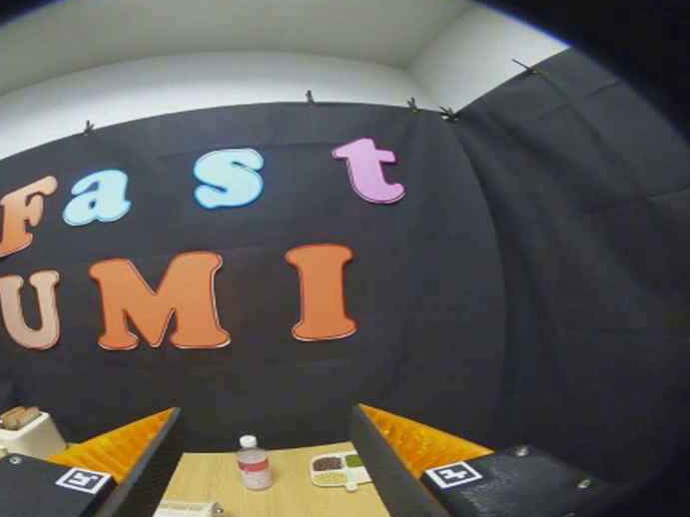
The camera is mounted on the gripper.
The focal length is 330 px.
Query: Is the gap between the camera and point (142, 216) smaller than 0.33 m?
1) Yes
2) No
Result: 2) No
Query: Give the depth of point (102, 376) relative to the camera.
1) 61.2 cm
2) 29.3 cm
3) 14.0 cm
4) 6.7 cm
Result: 1) 61.2 cm
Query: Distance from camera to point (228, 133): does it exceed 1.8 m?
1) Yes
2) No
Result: 2) No
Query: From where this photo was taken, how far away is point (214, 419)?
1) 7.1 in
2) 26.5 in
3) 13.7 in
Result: 2) 26.5 in
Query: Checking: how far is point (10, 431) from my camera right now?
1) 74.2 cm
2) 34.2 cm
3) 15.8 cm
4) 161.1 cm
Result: 2) 34.2 cm
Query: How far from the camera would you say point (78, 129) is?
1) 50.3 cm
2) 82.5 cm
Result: 2) 82.5 cm
